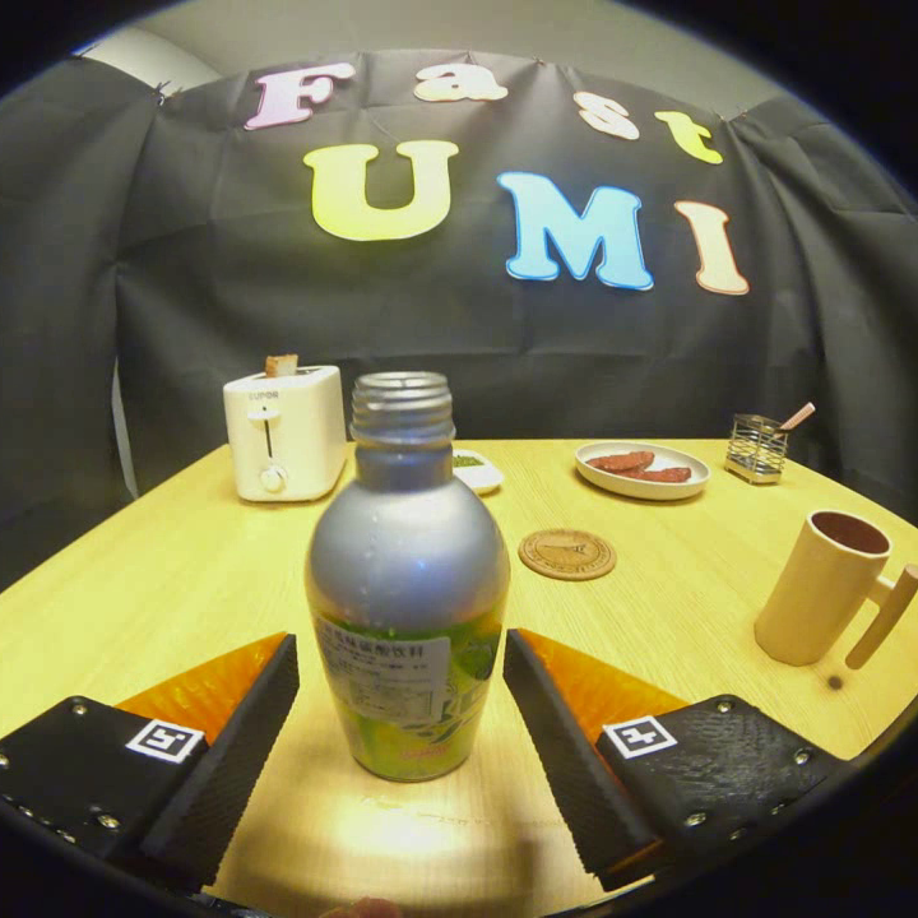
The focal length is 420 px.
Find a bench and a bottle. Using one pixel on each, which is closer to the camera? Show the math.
Bench: pixel (147, 599), depth: about 29.1 cm
Bottle: pixel (407, 579), depth: about 9.9 cm
Compare the depths: 9.9 < 29.1
Closer: bottle
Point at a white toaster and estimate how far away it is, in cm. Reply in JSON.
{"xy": [282, 435], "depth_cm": 43.0}
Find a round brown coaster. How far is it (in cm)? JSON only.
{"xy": [565, 556], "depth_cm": 33.4}
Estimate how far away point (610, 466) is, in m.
0.54
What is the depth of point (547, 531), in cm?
38.3
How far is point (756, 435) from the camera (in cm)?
53.5
